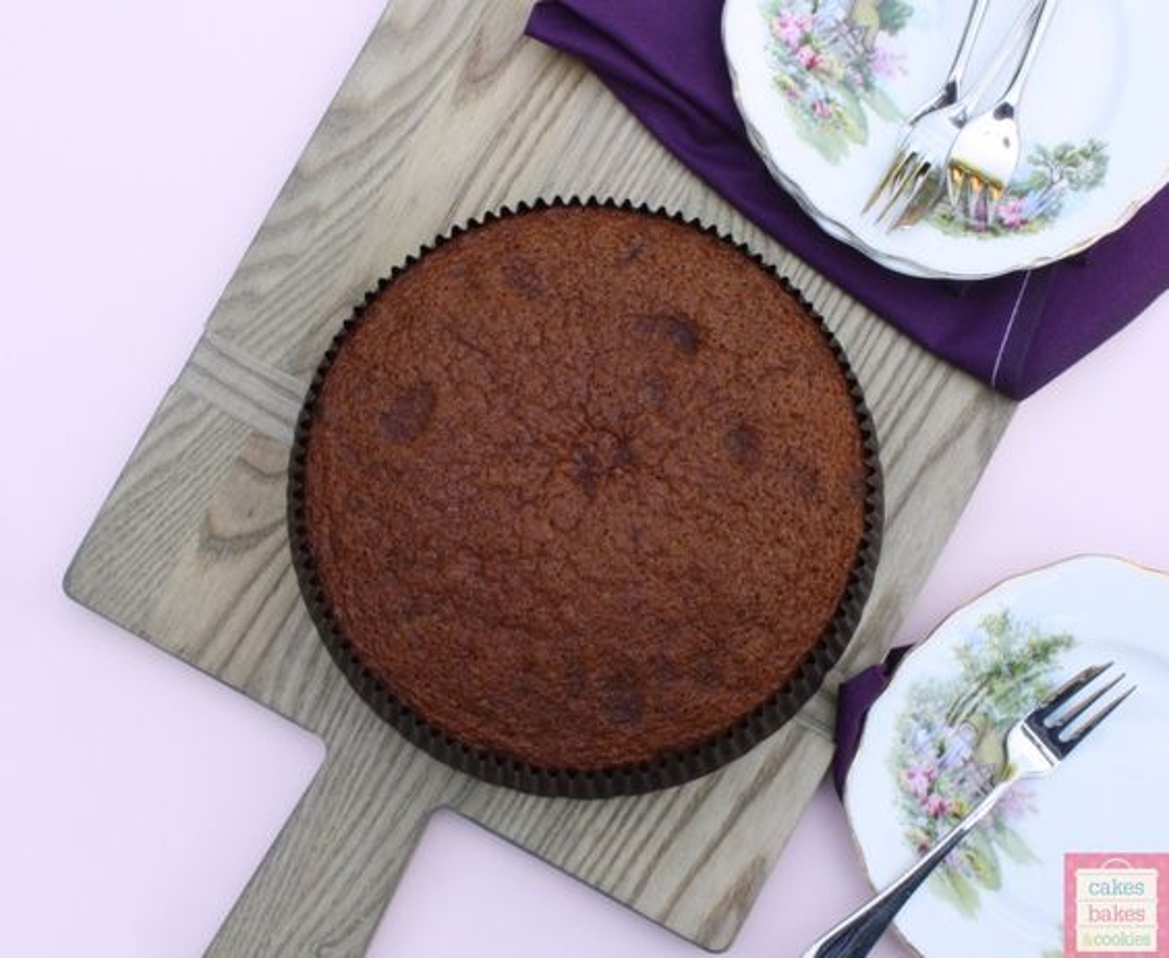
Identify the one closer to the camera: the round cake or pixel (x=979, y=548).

The round cake is the nearer one.

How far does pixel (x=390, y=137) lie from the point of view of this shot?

Roughly 863 mm.

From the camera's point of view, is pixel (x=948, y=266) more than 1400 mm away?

no

